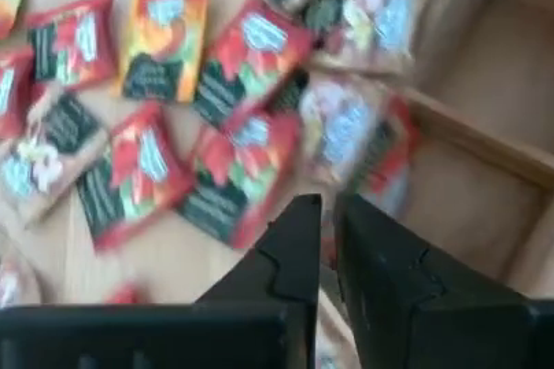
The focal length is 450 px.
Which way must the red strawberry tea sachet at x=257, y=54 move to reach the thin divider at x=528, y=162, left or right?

Right

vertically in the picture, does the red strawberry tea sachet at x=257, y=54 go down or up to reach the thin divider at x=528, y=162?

Down

